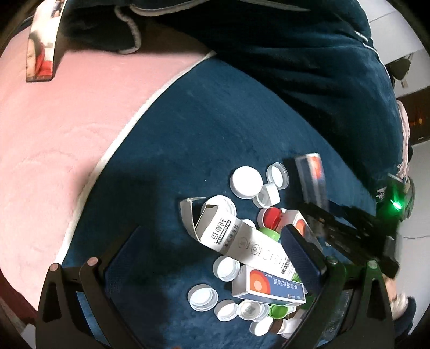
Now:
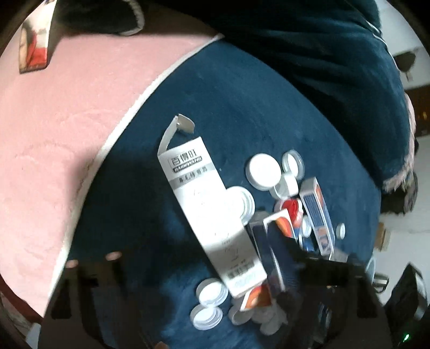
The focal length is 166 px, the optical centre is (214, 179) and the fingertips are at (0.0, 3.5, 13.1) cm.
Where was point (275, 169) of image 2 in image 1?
[257, 181]
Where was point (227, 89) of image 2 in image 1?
[215, 106]
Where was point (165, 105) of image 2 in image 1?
[157, 122]
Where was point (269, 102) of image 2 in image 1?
[256, 117]
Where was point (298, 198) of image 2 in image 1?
[282, 208]
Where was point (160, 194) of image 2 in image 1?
[153, 200]
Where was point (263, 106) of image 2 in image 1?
[250, 121]
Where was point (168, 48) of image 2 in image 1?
[162, 67]
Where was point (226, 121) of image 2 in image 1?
[213, 136]
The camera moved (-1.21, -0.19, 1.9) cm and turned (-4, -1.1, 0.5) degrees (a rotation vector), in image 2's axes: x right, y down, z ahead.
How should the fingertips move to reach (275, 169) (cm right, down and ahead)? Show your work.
Match in image 1: (257, 181)
Lens distortion: too large to triangulate
Estimated depth ≈ 17.7 cm
Right of the camera ≈ 6.9 cm
Down from the camera ≈ -1.0 cm
From the fingertips = (right, down, depth) - fingertips = (6.9, -1.0, 17.7) - (0.0, 3.5, 13.1) = (6.9, -4.5, 4.6) cm
If I closed now, would that point be between the fingertips? no
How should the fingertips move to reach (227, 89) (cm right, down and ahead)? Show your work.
Match in image 1: (215, 106)
Lens distortion: too large to triangulate
Estimated depth ≈ 19.2 cm
Right of the camera ≈ 1.7 cm
Down from the camera ≈ -11.6 cm
From the fingertips = (right, down, depth) - fingertips = (1.7, -11.6, 19.2) - (0.0, 3.5, 13.1) = (1.7, -15.1, 6.1) cm
If I closed now, would that point be between the fingertips? no
